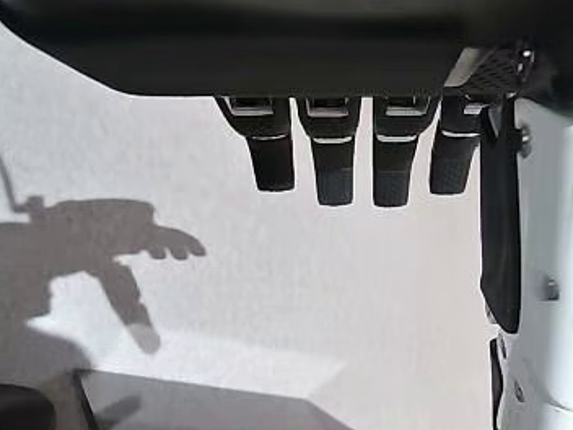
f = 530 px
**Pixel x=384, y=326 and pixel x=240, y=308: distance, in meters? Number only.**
0.169

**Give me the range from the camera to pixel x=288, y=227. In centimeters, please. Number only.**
54.4

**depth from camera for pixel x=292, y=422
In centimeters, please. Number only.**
45.0

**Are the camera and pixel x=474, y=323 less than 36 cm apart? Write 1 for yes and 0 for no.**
0

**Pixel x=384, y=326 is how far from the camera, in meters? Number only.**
0.574

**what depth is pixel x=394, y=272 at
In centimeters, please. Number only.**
59.3

